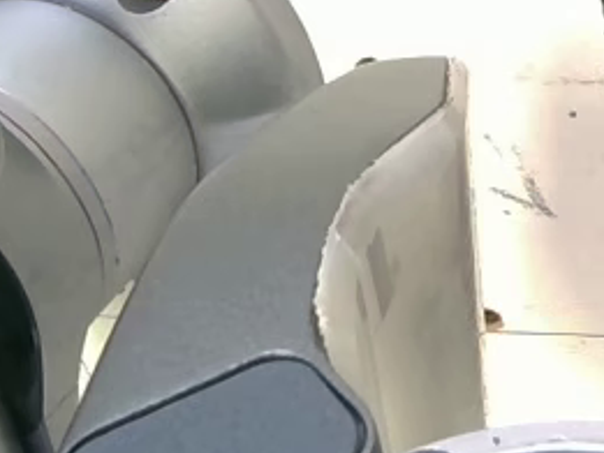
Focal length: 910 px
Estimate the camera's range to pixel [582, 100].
7.1 inches

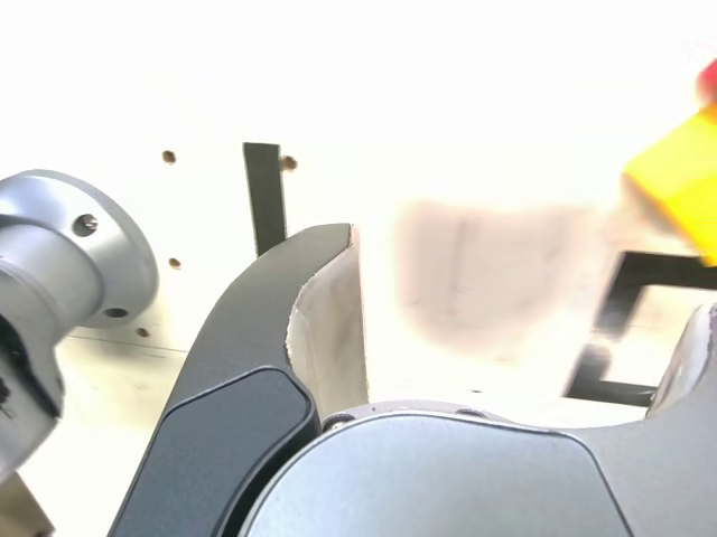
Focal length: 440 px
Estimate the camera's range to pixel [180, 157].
8.8 inches

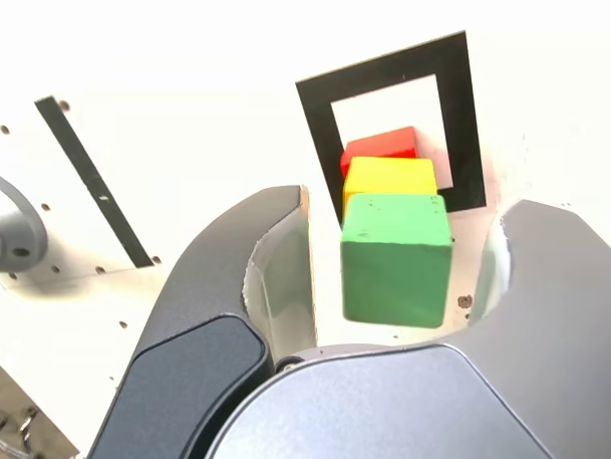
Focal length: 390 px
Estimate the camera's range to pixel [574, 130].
8.6 inches

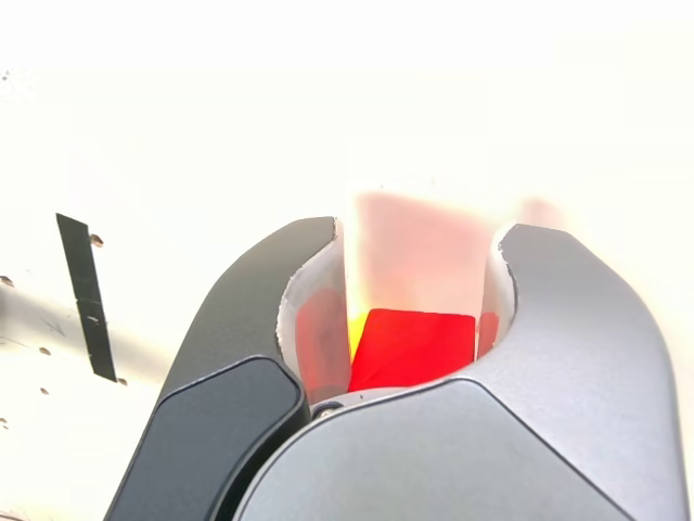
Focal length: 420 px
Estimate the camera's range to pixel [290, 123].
6.5 inches

